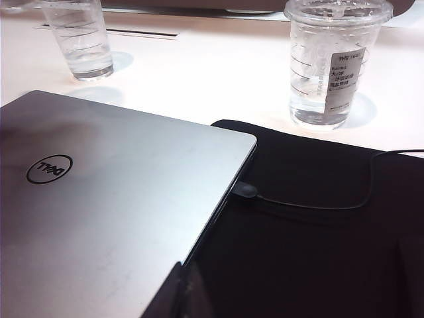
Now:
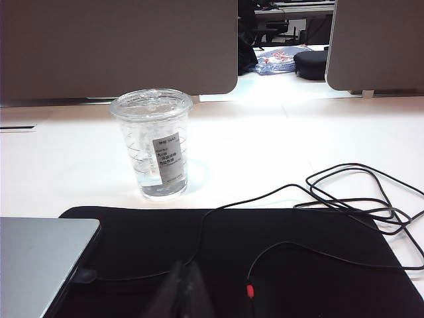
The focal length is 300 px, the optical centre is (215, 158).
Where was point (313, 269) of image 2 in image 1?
out of view
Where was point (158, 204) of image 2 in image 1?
[310, 133]
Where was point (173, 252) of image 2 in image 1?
[337, 189]
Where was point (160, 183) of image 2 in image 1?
[321, 109]
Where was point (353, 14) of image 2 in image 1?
out of view
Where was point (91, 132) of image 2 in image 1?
[232, 46]
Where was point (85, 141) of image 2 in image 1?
[226, 55]
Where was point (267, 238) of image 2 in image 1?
out of view
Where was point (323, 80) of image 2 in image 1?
out of view
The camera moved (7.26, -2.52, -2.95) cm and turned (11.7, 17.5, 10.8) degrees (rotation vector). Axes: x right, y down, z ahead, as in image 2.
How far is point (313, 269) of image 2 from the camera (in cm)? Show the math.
Same point in image 1: out of view, so can't triangulate
Estimated depth ~ 27.3 cm
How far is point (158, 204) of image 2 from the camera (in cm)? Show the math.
Same point in image 1: (310, 133)
Lens distortion: small
Corrected for the turn = (310, 133) rotated by (-11.7, -17.5, -10.8) degrees = (215, 186)
Parallax in x = 215 - 158 = 57 px
Pixels from centre = 215 - 215 = 0 px
Depth = (focal length * move right - pixels from centre * move ahead) / parallax = (300 * 7.26 - 0 * (-2.95)) / 57 = (2178 - 0) / 57 = 2178 / 57 = 38.2 cm
